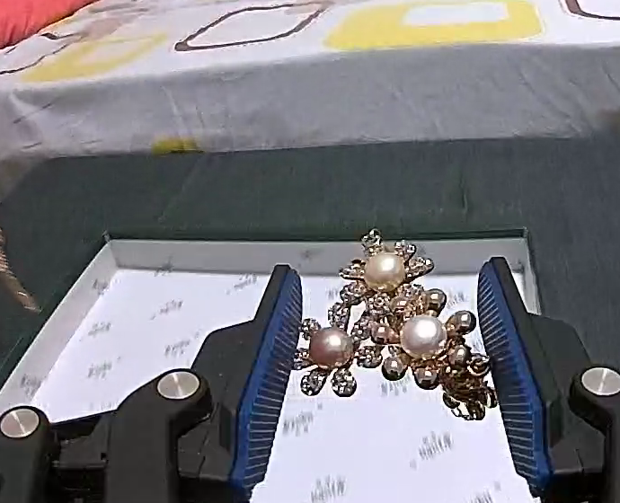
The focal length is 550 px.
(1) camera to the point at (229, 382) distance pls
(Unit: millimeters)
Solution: That's 86 mm.
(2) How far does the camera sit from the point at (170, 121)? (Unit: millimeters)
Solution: Somewhere near 676 mm.
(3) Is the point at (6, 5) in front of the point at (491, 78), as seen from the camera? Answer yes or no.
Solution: no
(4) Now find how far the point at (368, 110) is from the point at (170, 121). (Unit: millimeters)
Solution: Around 263 mm.
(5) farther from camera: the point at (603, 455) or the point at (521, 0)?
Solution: The point at (521, 0), by depth.
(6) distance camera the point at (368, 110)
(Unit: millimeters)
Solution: Estimated at 579 mm.
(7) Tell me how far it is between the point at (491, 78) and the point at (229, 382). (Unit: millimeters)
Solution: Just about 517 mm.
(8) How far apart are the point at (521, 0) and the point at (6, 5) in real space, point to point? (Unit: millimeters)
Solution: 1279 mm or so.
